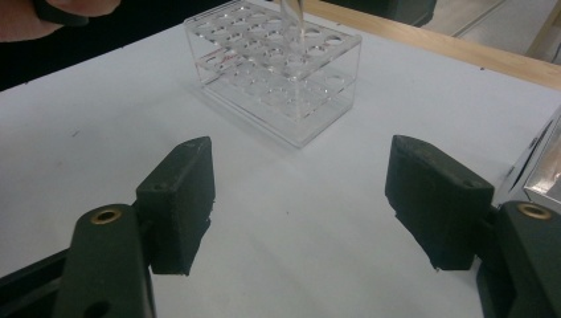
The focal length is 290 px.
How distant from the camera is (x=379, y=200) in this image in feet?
0.70

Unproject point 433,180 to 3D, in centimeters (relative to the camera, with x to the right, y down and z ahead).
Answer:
(4.2, 0.6, 7.9)

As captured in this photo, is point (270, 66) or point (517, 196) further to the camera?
point (270, 66)

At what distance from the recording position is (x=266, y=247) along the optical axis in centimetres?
19.5

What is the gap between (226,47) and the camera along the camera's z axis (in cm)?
25.0

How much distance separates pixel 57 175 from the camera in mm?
251

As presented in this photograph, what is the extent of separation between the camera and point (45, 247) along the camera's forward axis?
0.20 metres

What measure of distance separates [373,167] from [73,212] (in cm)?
24.1

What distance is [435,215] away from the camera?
7.8 cm

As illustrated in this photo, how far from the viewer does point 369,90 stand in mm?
308

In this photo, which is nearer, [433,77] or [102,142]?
[102,142]

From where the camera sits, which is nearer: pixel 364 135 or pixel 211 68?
pixel 364 135

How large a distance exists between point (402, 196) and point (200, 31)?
0.26m

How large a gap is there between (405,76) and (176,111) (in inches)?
10.02

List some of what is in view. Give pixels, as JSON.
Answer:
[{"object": "clear rack", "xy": [278, 65]}]

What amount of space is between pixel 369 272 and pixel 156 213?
0.494ft

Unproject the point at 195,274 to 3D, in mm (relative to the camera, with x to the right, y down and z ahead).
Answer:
(-55, 75, 185)

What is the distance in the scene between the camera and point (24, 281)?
5.8 centimetres
